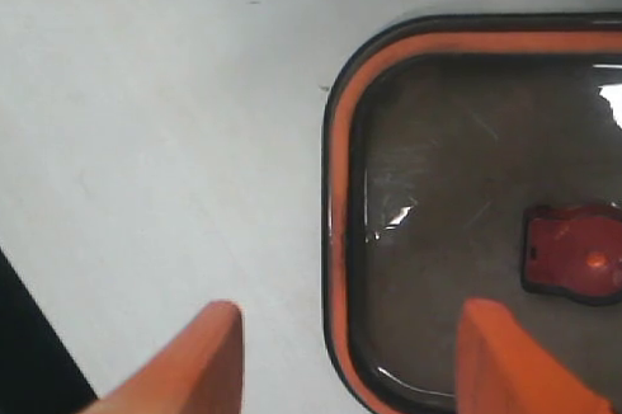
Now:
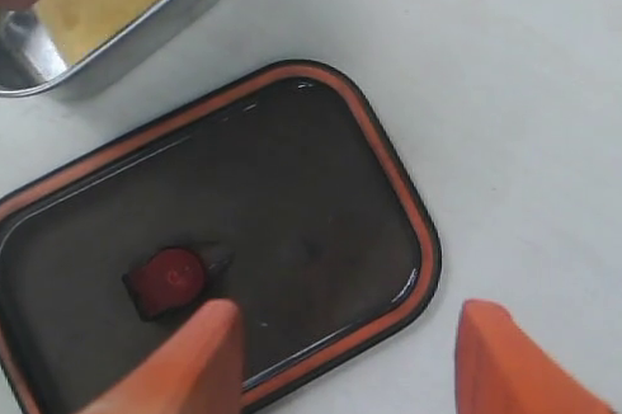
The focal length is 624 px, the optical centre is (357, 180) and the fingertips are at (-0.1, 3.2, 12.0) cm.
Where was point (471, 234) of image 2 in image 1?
out of view
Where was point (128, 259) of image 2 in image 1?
[542, 193]
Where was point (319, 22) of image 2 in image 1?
out of view
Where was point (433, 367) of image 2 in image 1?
out of view
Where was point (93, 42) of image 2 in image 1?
out of view
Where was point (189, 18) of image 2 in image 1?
out of view
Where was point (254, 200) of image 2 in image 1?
out of view
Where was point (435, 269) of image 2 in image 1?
out of view
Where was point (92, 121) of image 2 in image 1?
out of view
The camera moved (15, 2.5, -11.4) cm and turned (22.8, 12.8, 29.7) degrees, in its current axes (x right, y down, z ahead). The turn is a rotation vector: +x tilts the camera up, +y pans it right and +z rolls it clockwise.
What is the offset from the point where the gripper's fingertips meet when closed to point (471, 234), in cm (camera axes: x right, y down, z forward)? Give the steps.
Same point in image 1: out of view, so can't triangulate
Depth by eye ≈ 33.4 cm
Right of the camera = (x − centre x) × depth / focal length = (471 − 357) × 33.4 / 624 = 6.1 cm
Down from the camera = (y − centre y) × depth / focal length = (234 − 180) × 33.4 / 624 = 2.9 cm
Offset = (right, down, depth) − fingertips = (6.1, 2.9, 33.4) − (-0.1, 3.2, 12.0) = (6.2, -0.3, 21.4) cm
Between the fingers? no
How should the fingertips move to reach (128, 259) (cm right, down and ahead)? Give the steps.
Same point in image 1: (542, 193)
Lens distortion: small
Corrected for the turn = (542, 193) rotated by (-22.8, -12.8, -29.7) degrees = (455, 377)
Parallax in x = 455 − 128 = 327 px
Pixels from centre = 455 − 357 = 98 px
Depth = (focal length × move right − pixels from centre × move ahead) / parallax = (624 × 15 − 98 × (-11.4)) / 327 = (9360 − (-1117.2)) / 327 = 10477.2 / 327 = 32.0 cm
Right of the camera = (x − centre x) × depth / focal length = (128 − 357) × 32.0 / 624 = -11.7 cm
Down from the camera = (y − centre y) × depth / focal length = (259 − 180) × 32.0 / 624 = 4.1 cm
Offset = (right, down, depth) − fingertips = (-11.7, 4.1, 32.0) − (-0.1, 3.2, 12.0) = (-11.6, 0.9, 20.0) cm
Between the fingers? no
